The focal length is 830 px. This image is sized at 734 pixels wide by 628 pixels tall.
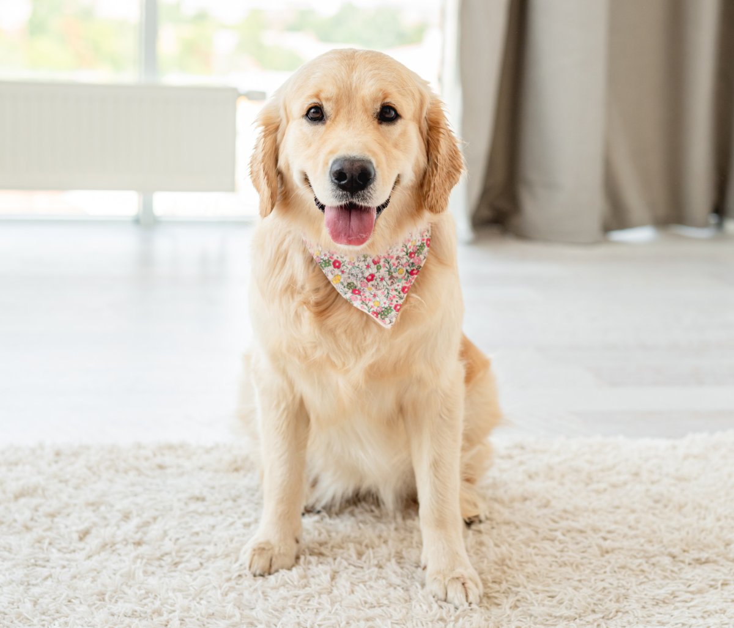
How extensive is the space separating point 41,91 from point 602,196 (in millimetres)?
3058

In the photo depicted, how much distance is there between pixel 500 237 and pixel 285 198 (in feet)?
10.7

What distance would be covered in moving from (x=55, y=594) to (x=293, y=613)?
40 cm

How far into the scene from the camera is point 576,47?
14.0 feet

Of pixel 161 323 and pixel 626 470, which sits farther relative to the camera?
pixel 161 323

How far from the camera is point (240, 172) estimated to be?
4855 millimetres

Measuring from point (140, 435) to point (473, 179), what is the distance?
9.23 ft

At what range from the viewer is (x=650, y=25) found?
4.71 meters

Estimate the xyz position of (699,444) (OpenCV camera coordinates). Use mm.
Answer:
(810, 319, 2033)

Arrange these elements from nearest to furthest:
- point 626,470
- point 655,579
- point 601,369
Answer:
point 655,579 → point 626,470 → point 601,369

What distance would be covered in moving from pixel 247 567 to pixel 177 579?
4.9 inches

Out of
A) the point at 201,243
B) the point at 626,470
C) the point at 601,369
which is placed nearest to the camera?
the point at 626,470

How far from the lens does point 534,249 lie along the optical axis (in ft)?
14.4

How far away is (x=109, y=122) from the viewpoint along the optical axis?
4473mm

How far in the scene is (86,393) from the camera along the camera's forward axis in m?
2.33

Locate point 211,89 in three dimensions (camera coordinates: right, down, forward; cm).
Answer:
(-84, -121, 450)

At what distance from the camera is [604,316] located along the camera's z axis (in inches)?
126

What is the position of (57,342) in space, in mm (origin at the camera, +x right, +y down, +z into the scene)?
(-1014, 94, 2736)

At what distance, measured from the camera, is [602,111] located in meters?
4.36

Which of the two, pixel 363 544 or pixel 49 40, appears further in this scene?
pixel 49 40

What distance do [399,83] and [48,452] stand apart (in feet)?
3.73

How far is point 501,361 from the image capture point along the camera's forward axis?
2.65 metres

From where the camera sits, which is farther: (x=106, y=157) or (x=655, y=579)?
(x=106, y=157)
